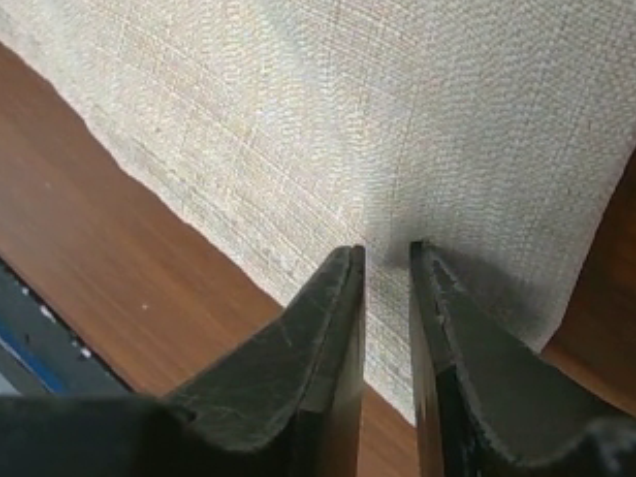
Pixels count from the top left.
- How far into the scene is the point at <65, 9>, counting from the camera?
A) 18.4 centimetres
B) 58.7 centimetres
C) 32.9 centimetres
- A
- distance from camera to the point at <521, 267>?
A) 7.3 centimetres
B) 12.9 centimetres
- B
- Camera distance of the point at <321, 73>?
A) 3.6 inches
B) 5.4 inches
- B
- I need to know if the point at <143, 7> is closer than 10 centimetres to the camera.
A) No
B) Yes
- A
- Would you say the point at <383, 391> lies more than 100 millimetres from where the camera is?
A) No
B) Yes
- B
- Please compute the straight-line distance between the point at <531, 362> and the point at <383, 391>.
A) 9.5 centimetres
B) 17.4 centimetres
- A
